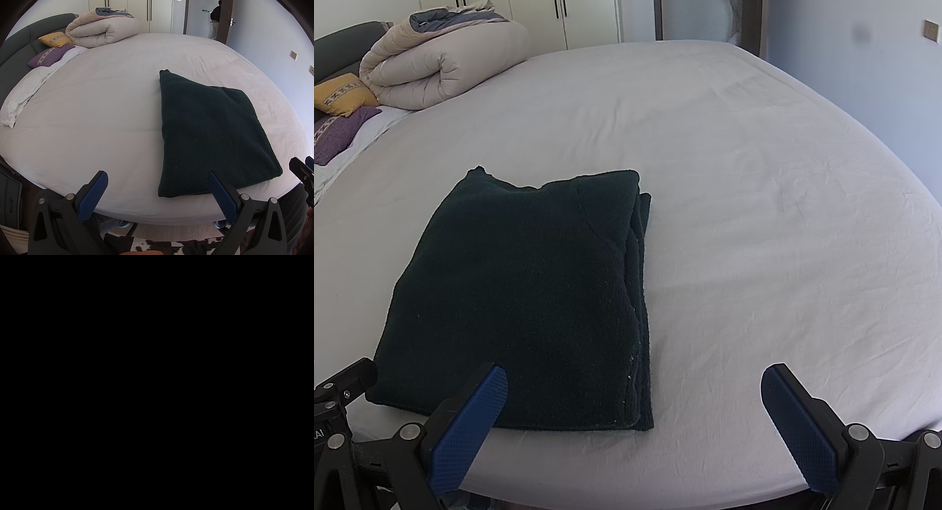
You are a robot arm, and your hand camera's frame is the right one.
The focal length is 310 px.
**Question:** Please give distance of pixel (617, 75) from the white bed sheet near (793, 234). In inches, please. Format: JSON
**Answer:** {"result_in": 27.5}

**Question:** Work out how much farther the white bed sheet near (793, 234) lies from the camera than the dark green knitted garment near (533, 299) does. In inches, please. Format: JSON
**Answer:** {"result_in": 2.3}

**Question:** depth of pixel (666, 64)
In inches, please. Format: JSON
**Answer:** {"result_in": 32.6}

**Question:** Based on this photo, what's the distance between pixel (585, 290) and the dark green knitted garment near (533, 299)? In inches, please. Format: JSON
**Answer:** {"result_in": 1.7}

